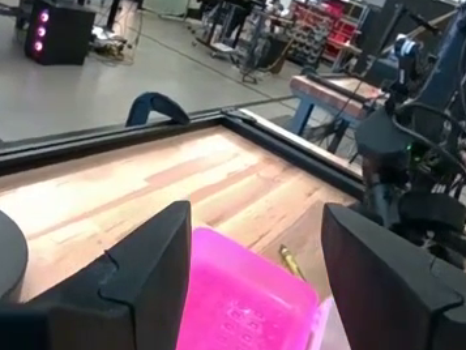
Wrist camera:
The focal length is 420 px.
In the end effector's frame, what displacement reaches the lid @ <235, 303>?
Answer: left: 0.1 cm; down: 20.9 cm; forward: 22.1 cm
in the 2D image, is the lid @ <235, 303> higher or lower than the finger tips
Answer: lower
